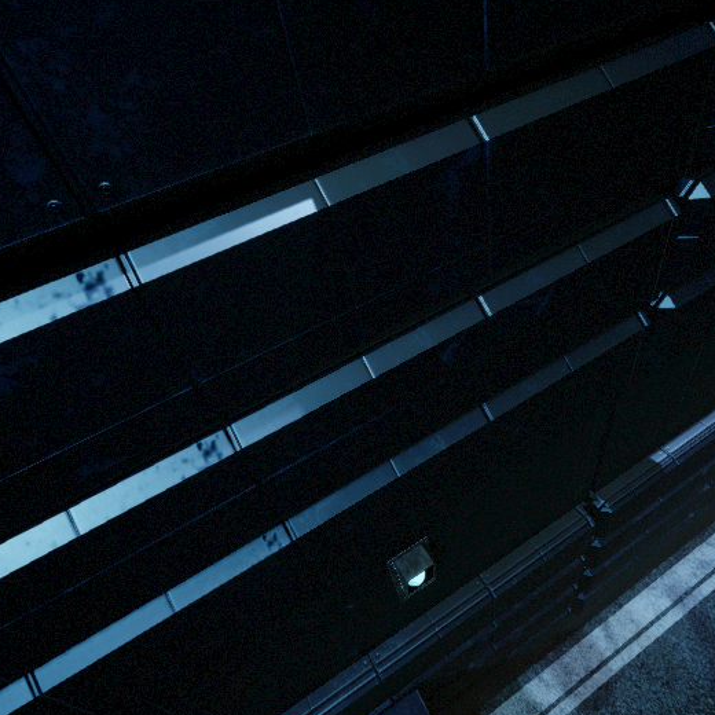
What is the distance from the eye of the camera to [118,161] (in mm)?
1270

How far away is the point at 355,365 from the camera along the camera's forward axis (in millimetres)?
2283

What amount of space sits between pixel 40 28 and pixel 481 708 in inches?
460

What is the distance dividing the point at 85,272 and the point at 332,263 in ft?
2.91

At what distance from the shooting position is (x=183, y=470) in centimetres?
207

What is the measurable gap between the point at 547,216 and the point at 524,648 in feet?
24.4

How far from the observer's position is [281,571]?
2.85m

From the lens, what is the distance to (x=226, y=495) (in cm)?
225

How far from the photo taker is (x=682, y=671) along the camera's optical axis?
896 cm

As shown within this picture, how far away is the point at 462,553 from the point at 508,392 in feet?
7.55

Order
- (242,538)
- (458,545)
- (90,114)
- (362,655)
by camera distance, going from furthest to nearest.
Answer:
1. (362,655)
2. (458,545)
3. (242,538)
4. (90,114)

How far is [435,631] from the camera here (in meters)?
5.02

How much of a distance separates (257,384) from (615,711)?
10802 mm

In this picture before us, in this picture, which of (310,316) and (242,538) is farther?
(242,538)

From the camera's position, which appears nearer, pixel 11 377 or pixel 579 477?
pixel 11 377

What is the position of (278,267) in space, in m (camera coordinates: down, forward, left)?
(-0.36, 1.70, 0.31)

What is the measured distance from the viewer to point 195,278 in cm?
157

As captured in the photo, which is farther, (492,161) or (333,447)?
(333,447)

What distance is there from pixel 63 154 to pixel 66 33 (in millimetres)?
299

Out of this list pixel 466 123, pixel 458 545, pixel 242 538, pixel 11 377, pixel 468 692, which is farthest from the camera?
pixel 468 692

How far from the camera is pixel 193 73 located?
124 cm

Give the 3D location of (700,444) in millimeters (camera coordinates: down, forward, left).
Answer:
(1134, 5968, -4531)

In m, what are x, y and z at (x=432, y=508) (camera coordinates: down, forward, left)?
(1.11, 3.34, -0.55)
